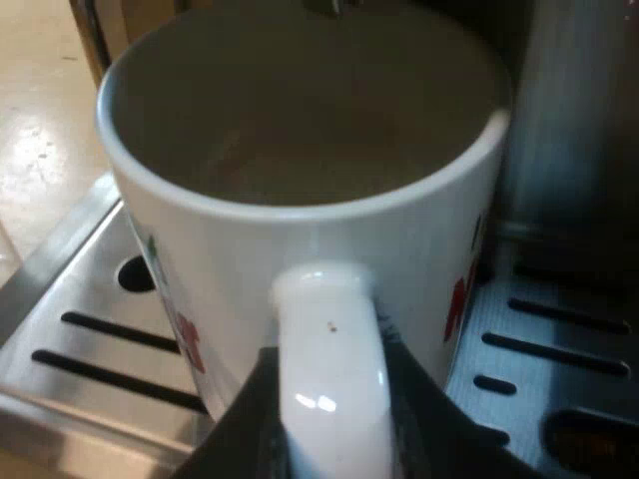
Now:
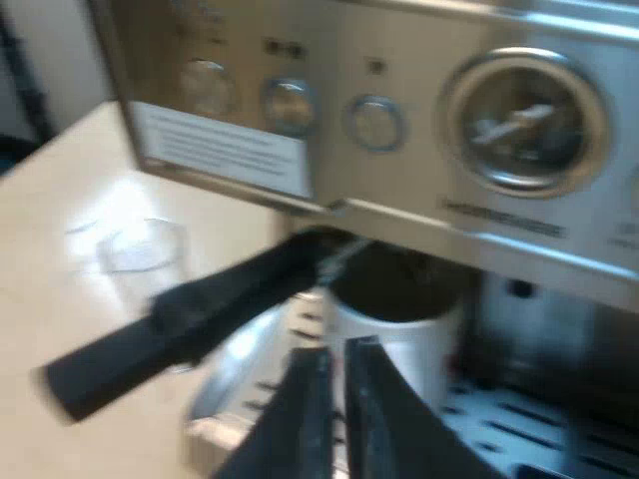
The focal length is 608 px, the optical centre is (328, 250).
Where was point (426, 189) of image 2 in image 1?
out of view
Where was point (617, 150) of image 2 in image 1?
out of view
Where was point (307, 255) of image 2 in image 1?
out of view
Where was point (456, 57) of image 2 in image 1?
out of view
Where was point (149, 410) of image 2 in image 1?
out of view
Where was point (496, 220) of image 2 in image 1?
out of view
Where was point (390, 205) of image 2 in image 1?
out of view
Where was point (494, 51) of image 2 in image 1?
out of view
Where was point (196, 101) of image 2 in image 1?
out of view
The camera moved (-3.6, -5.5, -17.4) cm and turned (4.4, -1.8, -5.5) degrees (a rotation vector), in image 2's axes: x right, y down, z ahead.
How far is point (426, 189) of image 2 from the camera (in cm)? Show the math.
In image 1: out of view, so can't triangulate
Estimated depth ≈ 20.6 cm
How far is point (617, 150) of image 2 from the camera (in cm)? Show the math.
In image 1: out of view, so can't triangulate
Estimated depth ≈ 17.1 cm
